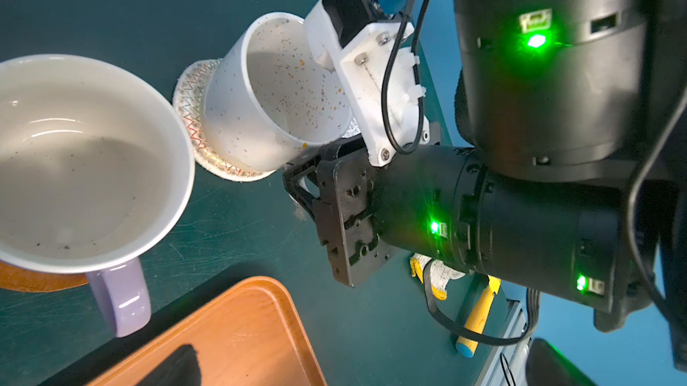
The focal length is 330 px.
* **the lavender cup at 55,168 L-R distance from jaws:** 7 inches to the left.
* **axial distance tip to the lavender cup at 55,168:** 5 inches.
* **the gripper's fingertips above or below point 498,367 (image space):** Above.
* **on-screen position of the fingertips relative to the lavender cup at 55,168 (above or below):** Below.
